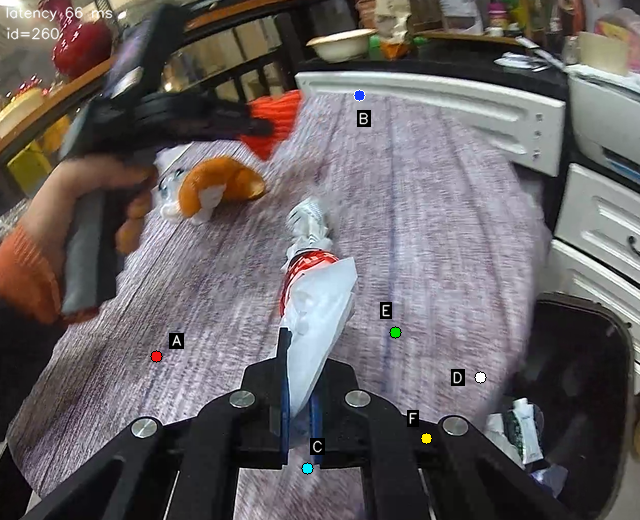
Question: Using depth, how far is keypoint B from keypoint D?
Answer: Roughly 0.555 m.

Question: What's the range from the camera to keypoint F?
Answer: Roughly 0.068 m.

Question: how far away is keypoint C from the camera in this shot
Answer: Roughly 0.142 m.

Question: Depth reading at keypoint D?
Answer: Roughly 0.154 m.

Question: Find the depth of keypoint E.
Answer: Roughly 0.192 m.

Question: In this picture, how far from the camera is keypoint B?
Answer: Roughly 0.552 m.

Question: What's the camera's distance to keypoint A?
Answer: Roughly 0.222 m.

